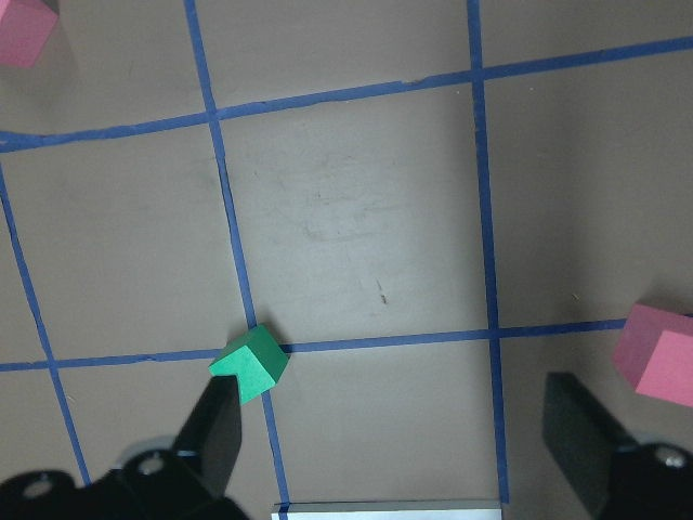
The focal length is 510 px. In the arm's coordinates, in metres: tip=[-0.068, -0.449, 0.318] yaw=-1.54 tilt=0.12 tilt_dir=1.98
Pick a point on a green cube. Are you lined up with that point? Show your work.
Green cube: pixel (251, 362)
Where the gripper would land: (413, 214)
Gap right in the picture ≈ -0.145 m
Gap up in the picture ≈ -0.131 m
Picture right, in the arm's axes = (cos(yaw), sin(yaw)) = (cos(-1.54), sin(-1.54)) = (0.031, -1.000)
Picture up, in the arm's axes = (-sin(yaw), cos(yaw)) = (1.000, 0.031)
Move = gap right × picture right + gap up × picture up = -0.145 × (0.031, -1.000) + (-0.131) × (1.000, 0.031) = (-0.135, 0.141) m
Target = tip + move = (-0.068, -0.449) + (-0.135, 0.141) = (-0.203, -0.308) m
Length of the move = √((-0.135)² + 0.141²) = 0.195 m
Lined up (within 0.02 m)? 0.195 ≥ 0.02, so no
